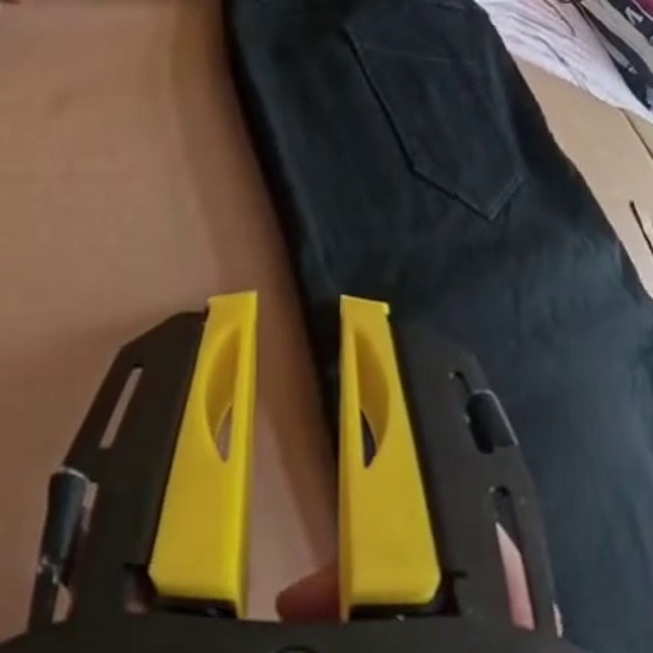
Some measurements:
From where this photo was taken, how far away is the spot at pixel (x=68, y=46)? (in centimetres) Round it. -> approx. 25 centimetres
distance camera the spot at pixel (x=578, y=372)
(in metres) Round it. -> approx. 0.29 metres
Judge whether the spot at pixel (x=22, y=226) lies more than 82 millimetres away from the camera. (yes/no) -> yes
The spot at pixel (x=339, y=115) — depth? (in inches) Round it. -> approx. 11 inches
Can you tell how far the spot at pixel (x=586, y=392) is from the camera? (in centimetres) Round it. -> approx. 29 centimetres
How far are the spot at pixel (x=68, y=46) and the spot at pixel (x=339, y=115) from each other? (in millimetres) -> approx. 191 millimetres
